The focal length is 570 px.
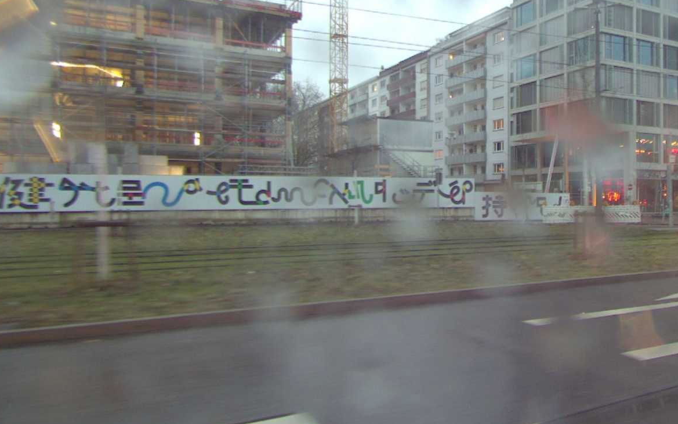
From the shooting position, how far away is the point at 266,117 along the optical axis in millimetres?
51753

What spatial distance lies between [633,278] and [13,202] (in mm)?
33749

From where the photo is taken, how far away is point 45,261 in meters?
13.8

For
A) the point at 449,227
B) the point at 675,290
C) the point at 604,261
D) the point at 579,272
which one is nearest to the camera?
the point at 675,290

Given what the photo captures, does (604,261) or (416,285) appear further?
(604,261)

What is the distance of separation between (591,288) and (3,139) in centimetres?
4096

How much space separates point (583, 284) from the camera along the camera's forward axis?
8460mm

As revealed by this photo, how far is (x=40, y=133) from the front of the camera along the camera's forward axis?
4094 centimetres

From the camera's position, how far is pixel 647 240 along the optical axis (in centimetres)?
1630

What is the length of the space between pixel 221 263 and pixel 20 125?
3392 cm

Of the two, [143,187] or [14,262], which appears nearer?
[14,262]

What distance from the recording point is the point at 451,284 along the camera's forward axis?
7.75 m

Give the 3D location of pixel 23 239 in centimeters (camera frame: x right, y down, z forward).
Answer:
(-1015, 82, 2047)

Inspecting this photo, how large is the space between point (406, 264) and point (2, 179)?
96.9 ft

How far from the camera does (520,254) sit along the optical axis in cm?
1320

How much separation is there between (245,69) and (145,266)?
41.2 meters

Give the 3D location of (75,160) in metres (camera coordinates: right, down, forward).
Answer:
(-14.98, -2.90, 35.53)

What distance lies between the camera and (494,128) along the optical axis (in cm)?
7652

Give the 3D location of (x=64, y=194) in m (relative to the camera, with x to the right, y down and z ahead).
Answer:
(-15.23, -1.01, 34.89)

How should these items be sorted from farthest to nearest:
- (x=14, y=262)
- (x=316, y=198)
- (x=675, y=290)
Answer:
(x=316, y=198) → (x=14, y=262) → (x=675, y=290)

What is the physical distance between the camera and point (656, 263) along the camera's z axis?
9.79m

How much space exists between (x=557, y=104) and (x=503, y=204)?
23.3m
